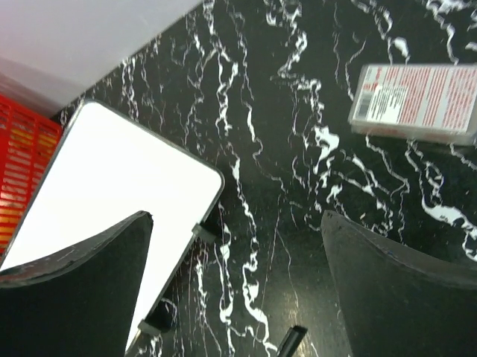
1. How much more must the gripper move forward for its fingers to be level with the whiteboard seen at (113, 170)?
About 17.0 centimeters.
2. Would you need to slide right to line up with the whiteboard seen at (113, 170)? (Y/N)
N.
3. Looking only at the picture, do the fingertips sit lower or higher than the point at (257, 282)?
Higher.
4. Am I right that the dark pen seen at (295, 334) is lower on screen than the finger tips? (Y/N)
Y.
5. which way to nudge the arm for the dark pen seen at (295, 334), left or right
Right.
